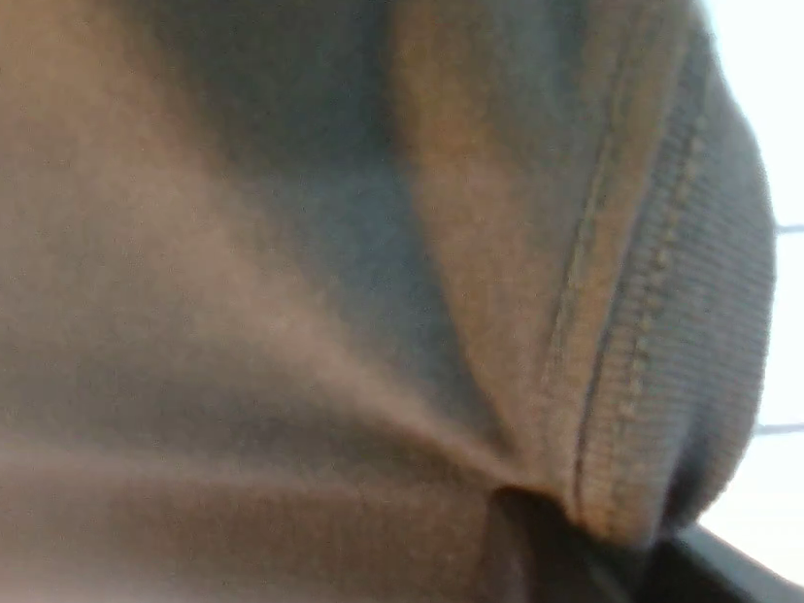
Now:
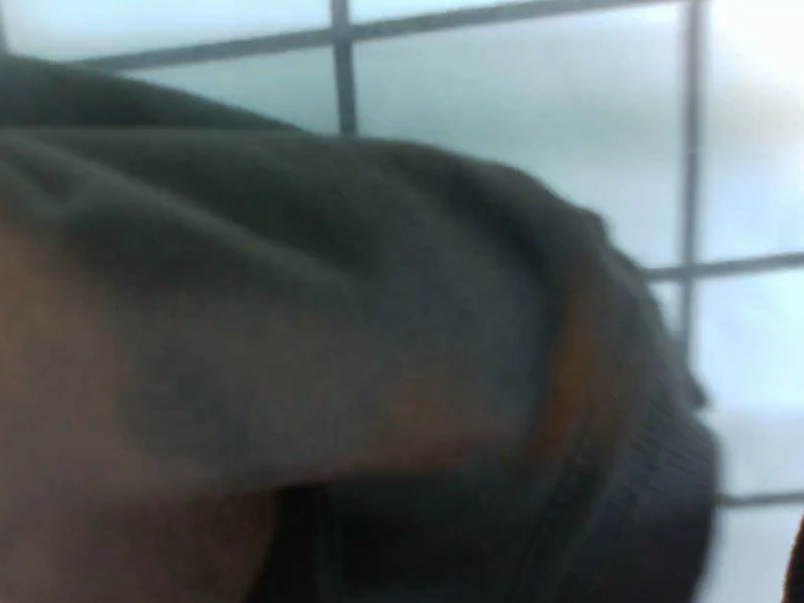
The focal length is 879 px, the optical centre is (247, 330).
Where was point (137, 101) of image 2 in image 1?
out of view
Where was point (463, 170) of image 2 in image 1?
out of view
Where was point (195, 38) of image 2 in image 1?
out of view
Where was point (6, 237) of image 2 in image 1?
out of view
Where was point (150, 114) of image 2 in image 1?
out of view
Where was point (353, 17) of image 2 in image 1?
out of view
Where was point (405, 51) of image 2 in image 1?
out of view
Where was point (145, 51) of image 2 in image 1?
out of view
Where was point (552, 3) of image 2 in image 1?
out of view
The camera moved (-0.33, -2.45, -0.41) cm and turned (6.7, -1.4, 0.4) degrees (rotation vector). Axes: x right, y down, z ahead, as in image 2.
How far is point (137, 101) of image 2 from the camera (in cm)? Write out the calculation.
In image 1: out of view, so can't triangulate
Depth ≈ 12.7 cm
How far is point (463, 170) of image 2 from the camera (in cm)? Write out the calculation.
In image 1: out of view, so can't triangulate
Depth ≈ 12.4 cm
